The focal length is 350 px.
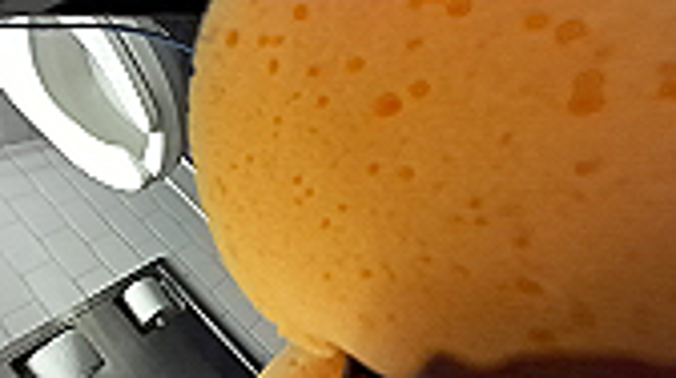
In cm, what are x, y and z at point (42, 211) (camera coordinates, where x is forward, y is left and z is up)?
(99.7, 81.8, -5.4)

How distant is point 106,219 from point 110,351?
40.4cm

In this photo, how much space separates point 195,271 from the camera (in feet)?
3.57

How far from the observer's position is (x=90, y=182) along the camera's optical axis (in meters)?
1.12

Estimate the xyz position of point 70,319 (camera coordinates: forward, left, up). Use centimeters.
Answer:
(86.4, 63.9, -31.6)

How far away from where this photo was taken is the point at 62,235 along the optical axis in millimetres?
982

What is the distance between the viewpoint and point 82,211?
1054 mm

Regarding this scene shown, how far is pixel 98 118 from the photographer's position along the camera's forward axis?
2.502 ft

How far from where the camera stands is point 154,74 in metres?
0.58

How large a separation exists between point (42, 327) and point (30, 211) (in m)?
0.35

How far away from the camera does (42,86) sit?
2.372 ft

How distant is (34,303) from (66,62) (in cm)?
57.8

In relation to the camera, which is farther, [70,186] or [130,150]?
[70,186]

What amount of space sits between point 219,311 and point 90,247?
408 millimetres

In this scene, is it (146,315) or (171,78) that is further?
(146,315)

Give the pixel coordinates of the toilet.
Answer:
(90, 98)

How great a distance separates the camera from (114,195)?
1.13m
